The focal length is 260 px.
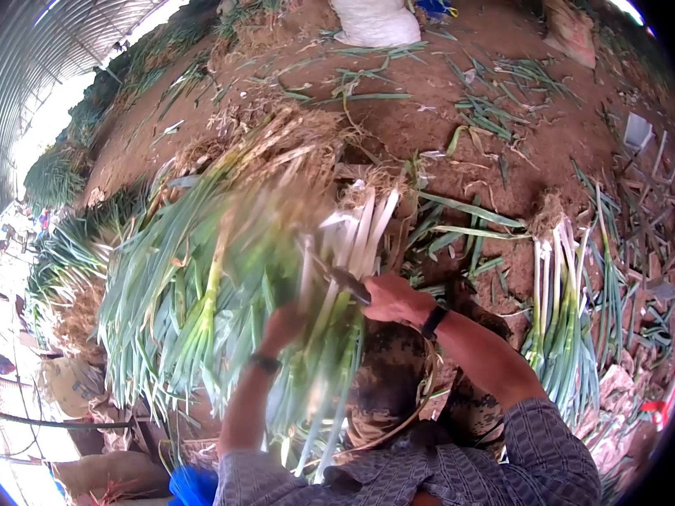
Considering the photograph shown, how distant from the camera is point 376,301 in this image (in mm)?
437

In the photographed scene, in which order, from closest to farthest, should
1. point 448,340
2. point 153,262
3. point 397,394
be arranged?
point 448,340 → point 397,394 → point 153,262

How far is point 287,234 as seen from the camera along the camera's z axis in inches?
25.26

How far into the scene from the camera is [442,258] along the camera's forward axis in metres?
0.883

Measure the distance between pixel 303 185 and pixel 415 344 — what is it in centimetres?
49.0

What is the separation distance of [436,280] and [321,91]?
1184 millimetres

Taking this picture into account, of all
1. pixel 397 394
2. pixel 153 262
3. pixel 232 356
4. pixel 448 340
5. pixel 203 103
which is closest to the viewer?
pixel 448 340

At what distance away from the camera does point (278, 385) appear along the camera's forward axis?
0.522m

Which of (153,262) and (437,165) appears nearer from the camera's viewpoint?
(153,262)

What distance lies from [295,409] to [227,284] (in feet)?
1.140

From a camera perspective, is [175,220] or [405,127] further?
[405,127]

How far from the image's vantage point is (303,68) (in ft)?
4.607

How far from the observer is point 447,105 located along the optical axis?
1066mm

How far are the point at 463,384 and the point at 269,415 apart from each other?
16.81 inches

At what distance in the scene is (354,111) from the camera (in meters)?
1.173

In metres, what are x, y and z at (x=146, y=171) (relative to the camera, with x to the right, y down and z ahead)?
(-1.551, -0.663, 1.615)

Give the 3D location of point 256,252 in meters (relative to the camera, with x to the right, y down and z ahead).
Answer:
(-0.202, 0.000, 0.631)

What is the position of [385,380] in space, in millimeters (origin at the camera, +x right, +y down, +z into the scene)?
(92, 235, 431)

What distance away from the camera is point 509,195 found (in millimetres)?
867

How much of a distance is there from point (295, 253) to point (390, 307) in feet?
1.000

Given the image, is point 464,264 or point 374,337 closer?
point 374,337

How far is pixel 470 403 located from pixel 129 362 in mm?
888

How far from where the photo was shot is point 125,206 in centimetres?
148.1
